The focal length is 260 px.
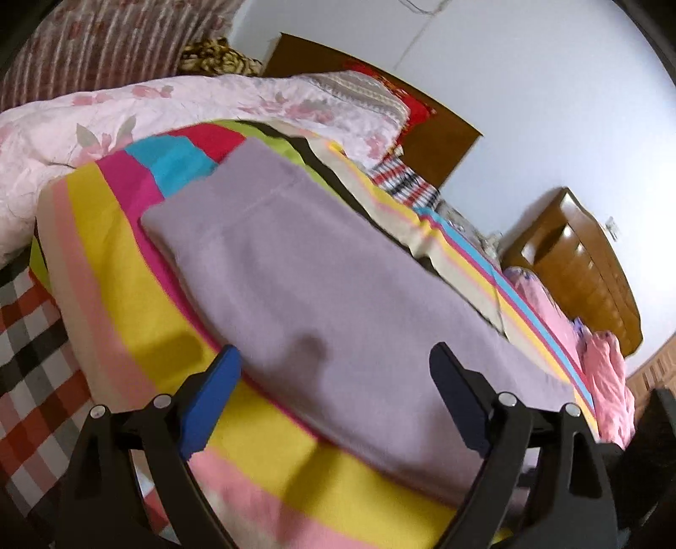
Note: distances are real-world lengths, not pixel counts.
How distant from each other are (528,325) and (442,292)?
0.332 meters

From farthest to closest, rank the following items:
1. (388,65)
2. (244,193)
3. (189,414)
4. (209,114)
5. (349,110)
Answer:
1. (388,65)
2. (349,110)
3. (209,114)
4. (244,193)
5. (189,414)

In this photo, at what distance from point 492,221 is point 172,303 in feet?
5.580

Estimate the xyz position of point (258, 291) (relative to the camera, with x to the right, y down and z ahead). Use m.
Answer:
(-0.050, 0.008, 0.162)

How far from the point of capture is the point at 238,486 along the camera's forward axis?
100 mm

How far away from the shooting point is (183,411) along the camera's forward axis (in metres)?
0.065

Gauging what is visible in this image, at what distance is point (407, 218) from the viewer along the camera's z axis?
1.285 ft

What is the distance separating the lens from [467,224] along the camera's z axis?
139.9 centimetres

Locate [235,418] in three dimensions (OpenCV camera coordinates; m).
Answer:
(-0.057, 0.079, 0.124)

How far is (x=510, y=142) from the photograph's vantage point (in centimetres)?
110.7

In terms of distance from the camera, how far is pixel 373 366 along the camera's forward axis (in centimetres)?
16.4

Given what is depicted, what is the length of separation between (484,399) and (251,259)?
0.157 m

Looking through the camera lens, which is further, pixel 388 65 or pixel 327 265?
pixel 388 65

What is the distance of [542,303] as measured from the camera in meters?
0.973

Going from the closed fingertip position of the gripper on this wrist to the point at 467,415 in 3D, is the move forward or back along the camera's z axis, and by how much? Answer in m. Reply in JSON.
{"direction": "back", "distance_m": 0.049}

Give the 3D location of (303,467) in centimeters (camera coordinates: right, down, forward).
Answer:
(-1.9, 11.0, 12.1)

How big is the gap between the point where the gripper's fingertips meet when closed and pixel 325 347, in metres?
0.031

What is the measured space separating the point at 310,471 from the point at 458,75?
1.708 m

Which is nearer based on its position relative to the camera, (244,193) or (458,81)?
(244,193)

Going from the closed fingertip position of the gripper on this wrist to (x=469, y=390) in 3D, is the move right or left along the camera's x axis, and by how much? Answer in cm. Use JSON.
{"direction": "right", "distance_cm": 5.1}

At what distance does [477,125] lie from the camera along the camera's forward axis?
3.754ft

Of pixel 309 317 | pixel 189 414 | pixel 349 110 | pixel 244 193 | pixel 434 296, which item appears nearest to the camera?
pixel 189 414

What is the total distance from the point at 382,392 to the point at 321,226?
13.4cm

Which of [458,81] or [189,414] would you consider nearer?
[189,414]

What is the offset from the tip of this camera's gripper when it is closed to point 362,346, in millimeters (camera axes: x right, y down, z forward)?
(18, 11, 40)

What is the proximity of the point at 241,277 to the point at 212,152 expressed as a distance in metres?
0.159

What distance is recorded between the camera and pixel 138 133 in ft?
1.023
